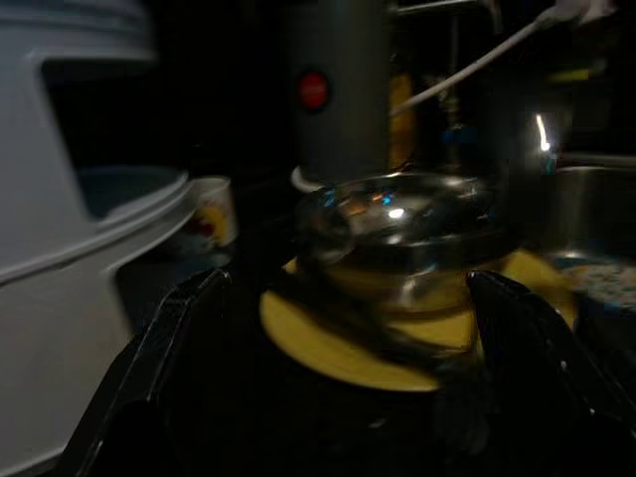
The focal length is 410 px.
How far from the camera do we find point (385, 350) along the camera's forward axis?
0.252 meters

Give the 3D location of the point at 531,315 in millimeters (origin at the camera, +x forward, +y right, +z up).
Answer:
(81, 42, -16)

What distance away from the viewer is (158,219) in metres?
0.242

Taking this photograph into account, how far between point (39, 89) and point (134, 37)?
0.071 metres

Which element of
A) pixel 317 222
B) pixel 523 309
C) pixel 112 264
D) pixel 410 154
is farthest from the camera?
pixel 410 154

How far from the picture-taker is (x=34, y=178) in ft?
0.584

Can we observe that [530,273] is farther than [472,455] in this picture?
Yes

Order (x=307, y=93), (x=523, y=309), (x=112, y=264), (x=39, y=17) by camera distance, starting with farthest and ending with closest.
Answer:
(x=307, y=93), (x=112, y=264), (x=39, y=17), (x=523, y=309)

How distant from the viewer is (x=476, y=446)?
19.5 centimetres

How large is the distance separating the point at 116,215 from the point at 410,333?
0.194 m

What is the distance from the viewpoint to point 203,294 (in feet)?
0.293

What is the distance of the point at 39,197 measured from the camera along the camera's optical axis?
18.1cm

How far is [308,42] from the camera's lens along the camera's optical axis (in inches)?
16.41

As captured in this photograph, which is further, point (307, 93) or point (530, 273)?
point (307, 93)

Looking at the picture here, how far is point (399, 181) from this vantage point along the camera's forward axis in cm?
36.5

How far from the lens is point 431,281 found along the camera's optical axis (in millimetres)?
260

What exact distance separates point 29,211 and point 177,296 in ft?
0.447

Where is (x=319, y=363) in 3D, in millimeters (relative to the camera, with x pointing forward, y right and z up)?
(243, -1, -77)

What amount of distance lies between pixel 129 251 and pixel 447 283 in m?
0.192

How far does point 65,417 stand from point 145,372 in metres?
0.186

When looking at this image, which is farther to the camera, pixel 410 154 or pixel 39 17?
pixel 410 154

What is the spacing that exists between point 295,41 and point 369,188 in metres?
0.186

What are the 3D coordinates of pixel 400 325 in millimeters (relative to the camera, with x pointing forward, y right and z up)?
(279, 55, -62)
